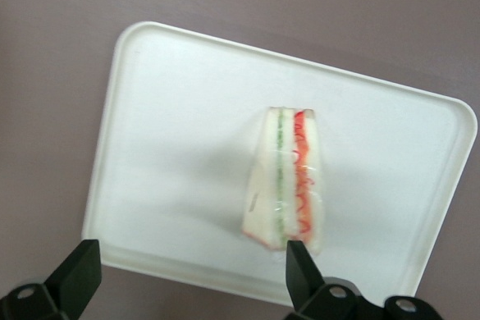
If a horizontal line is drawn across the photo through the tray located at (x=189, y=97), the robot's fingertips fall below it.
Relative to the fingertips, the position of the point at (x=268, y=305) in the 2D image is lower.
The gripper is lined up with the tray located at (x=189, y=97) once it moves 19 mm to the left and 71 mm up.
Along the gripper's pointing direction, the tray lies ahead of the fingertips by 185 mm.
